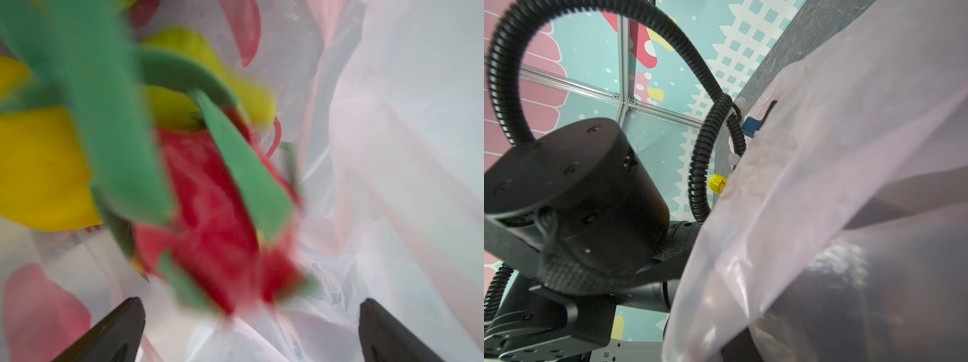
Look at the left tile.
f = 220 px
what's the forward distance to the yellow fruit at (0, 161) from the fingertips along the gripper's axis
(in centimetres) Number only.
1.7
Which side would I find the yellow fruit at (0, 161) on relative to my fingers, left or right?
left
